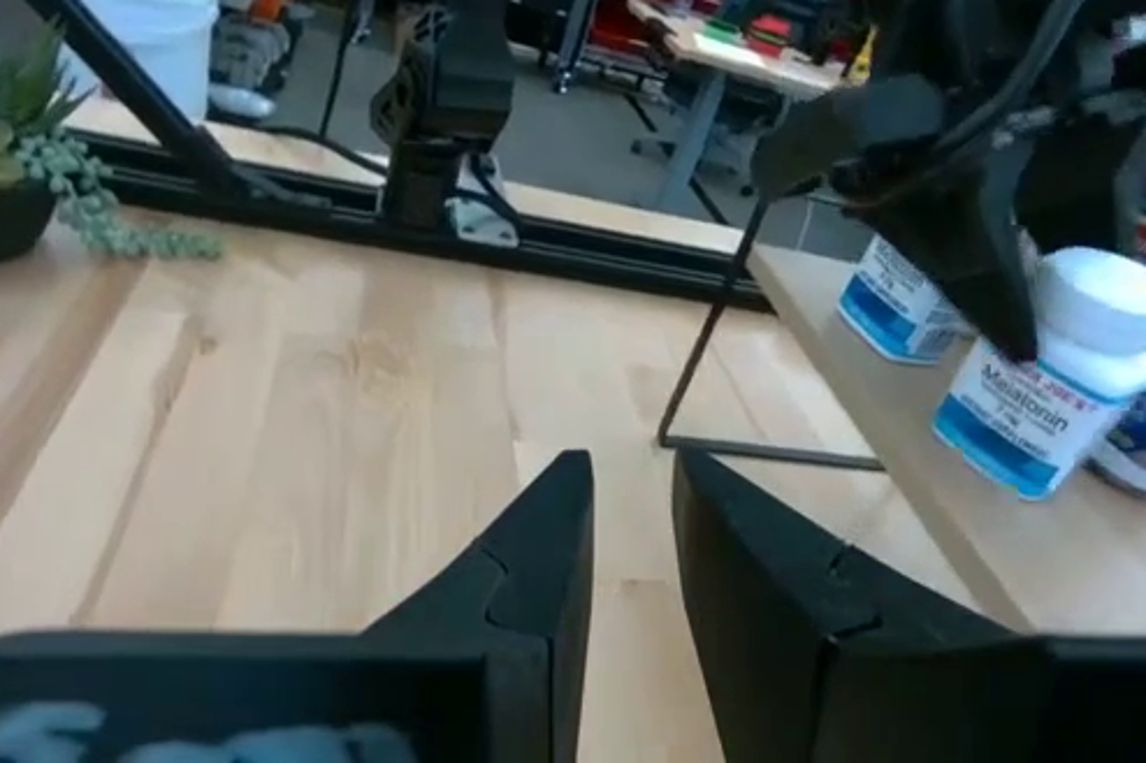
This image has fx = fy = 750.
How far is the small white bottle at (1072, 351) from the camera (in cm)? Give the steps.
Physical size ≈ 9.2 cm
Edges: (977, 470), (1141, 266)
Apparent size = √((1141 − 977)² + (470 − 266)²) = 262 px
Distance from the camera = focal length × physical size ÷ apparent size = 750 × 9.2 ÷ 262 = 26.3 cm
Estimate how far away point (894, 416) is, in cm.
30.6
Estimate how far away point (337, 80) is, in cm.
330.4
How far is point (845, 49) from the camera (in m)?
2.623
